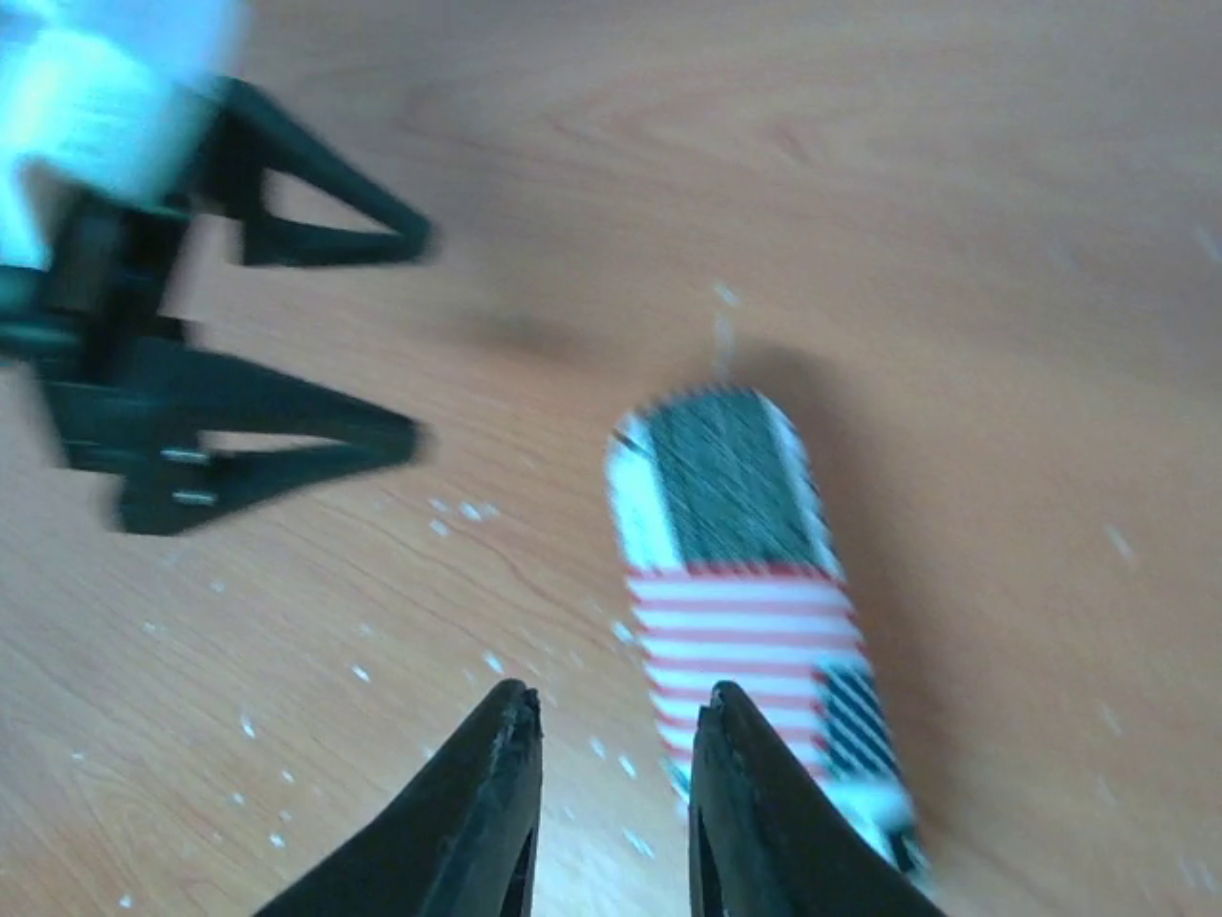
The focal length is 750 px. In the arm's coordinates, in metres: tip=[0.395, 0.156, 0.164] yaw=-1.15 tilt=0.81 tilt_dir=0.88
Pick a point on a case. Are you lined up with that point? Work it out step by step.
Case: pixel (741, 574)
Where the gripper would land if lowered vertically: (808, 666)
Gap right in the picture ≈ -0.016 m
Gap up in the picture ≈ 0.023 m
Picture right, in the arm's axes = (cos(yaw), sin(yaw)) = (cos(-1.15), sin(-1.15)) = (0.408, -0.913)
Picture up, in the arm's axes = (-sin(yaw), cos(yaw)) = (0.913, 0.408)
Move = gap right × picture right + gap up × picture up = -0.016 × (0.408, -0.913) + 0.023 × (0.913, 0.408) = (0.014, 0.024) m
Target = tip + move = (0.395, 0.156) + (0.014, 0.024) = (0.409, 0.180) m
Distance to move = √(0.014² + 0.024²) = 0.028 m
Lined up (within 0.02 m)? 0.028 ≥ 0.02, so no
